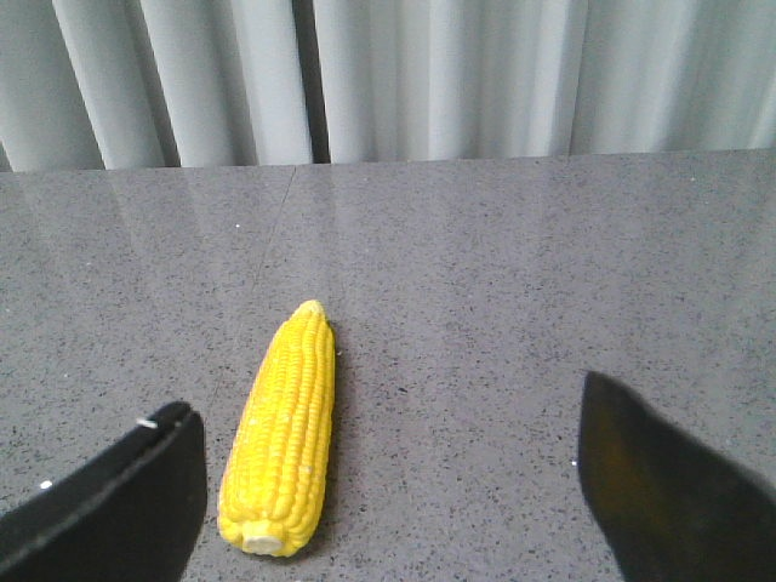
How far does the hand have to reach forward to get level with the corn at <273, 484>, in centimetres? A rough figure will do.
about 13 centimetres
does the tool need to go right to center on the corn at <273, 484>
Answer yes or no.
no
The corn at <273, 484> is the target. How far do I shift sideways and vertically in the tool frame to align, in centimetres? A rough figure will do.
6 centimetres to the left / 12 centimetres down
